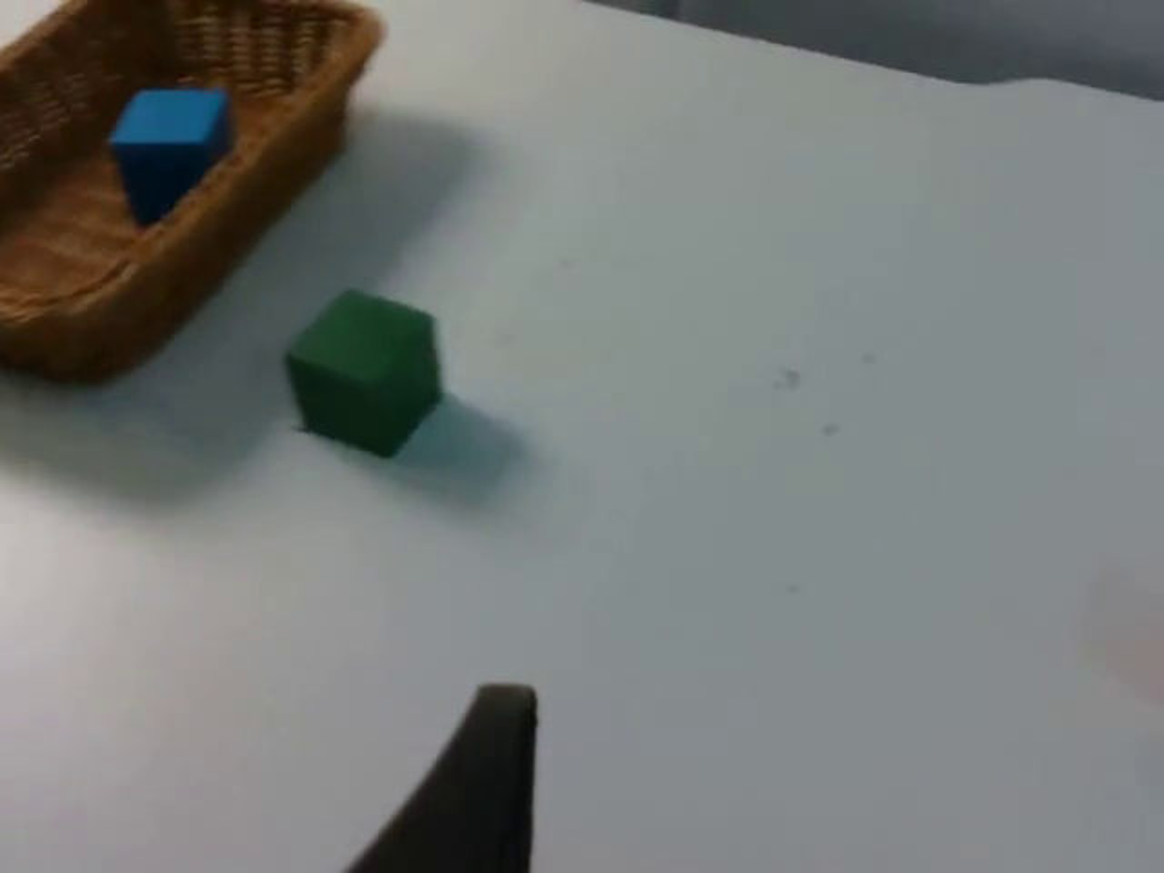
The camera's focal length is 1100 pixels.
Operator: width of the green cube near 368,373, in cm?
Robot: 8 cm.
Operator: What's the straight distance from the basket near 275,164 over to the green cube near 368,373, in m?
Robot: 0.18 m.
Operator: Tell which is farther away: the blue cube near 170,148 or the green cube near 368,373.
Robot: The blue cube.
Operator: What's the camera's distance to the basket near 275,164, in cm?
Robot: 60 cm.
